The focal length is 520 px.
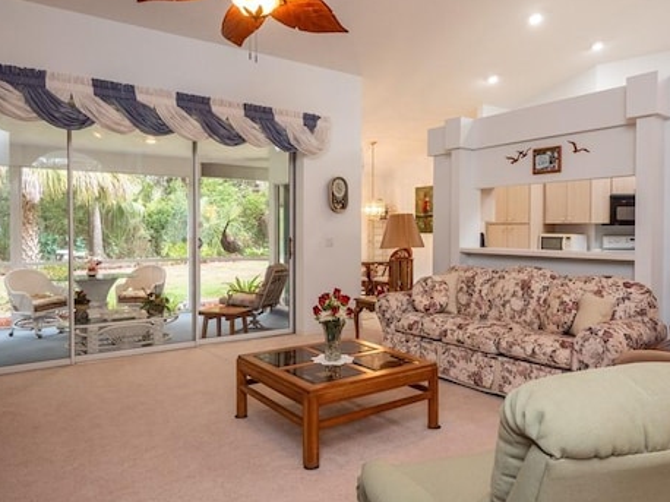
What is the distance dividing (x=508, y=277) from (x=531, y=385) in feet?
12.1

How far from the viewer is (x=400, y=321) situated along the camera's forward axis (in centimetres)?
461

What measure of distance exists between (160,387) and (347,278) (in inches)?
115

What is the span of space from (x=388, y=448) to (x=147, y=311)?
335 centimetres

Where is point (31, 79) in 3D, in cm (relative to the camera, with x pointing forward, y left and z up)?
(451, 251, 142)

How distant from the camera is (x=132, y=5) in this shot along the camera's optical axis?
4.73 meters

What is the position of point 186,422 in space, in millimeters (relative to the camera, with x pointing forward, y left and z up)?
(3370, 928, -1079)

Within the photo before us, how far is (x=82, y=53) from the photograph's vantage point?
16.0ft

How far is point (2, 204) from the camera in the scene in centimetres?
467

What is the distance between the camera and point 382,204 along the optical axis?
10.8 metres

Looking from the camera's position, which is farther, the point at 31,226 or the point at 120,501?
the point at 31,226

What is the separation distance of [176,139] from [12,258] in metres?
1.84

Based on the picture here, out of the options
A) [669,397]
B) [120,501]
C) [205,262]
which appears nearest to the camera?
[669,397]

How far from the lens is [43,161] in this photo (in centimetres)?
484

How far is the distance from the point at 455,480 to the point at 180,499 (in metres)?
1.40

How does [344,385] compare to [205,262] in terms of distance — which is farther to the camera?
[205,262]

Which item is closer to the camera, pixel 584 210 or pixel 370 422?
pixel 370 422

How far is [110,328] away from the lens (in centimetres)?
519

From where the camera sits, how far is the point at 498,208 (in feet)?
27.1

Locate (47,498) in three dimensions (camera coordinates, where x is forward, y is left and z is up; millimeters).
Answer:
(2453, 1290, -1115)

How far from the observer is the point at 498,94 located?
7.37 metres

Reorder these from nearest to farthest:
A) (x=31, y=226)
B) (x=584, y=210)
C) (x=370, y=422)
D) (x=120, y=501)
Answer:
(x=120, y=501) < (x=370, y=422) < (x=31, y=226) < (x=584, y=210)

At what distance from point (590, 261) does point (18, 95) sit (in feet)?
16.4
